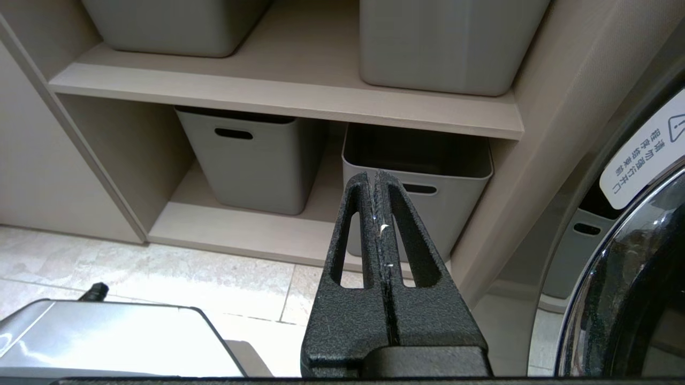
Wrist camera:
What's the length of the vector from the point at 361,137 to the point at 549,193 in cm?
45.1 cm
Estimate depth: the point at 479,286. Use cm.
70.7 cm
which is deeper the point at 552,280 or the point at 597,268
the point at 552,280
